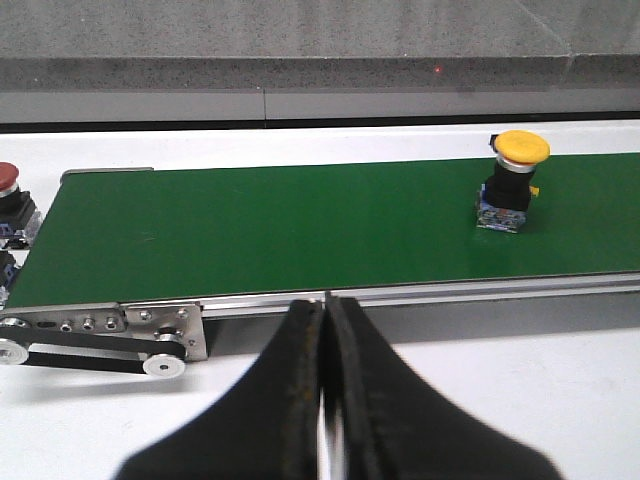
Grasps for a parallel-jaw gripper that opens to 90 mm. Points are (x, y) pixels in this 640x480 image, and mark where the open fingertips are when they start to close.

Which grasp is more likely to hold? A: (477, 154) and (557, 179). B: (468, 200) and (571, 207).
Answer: A

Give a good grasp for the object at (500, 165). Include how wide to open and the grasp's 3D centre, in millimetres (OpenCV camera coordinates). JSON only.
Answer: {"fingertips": [[472, 166], [552, 188]], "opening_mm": 60, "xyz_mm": [147, -31, 380]}

